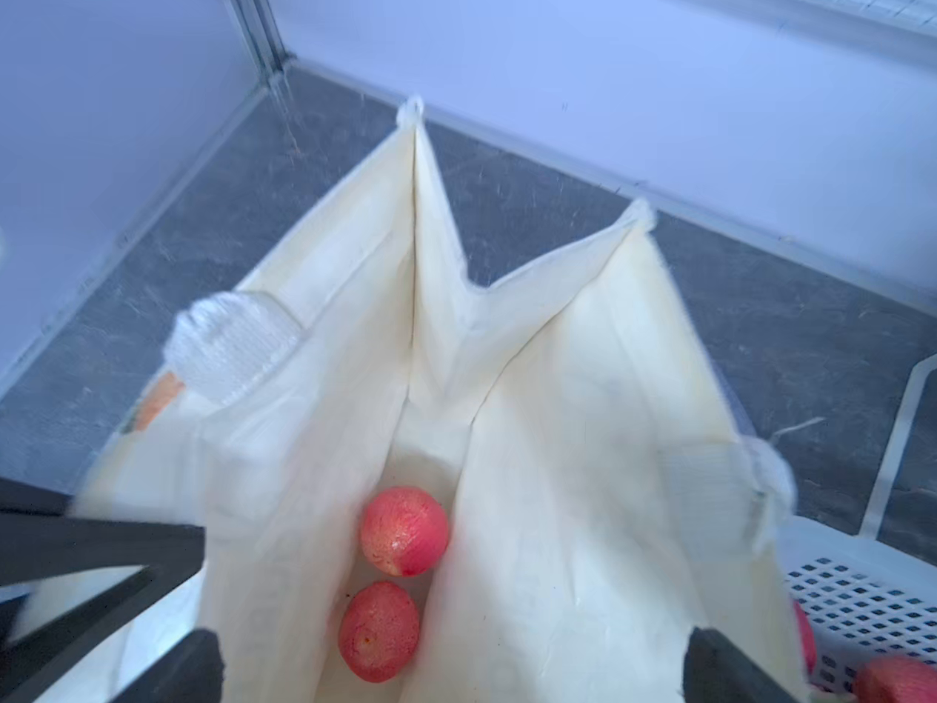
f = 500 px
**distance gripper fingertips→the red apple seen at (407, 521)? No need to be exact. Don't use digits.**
twenty-three centimetres

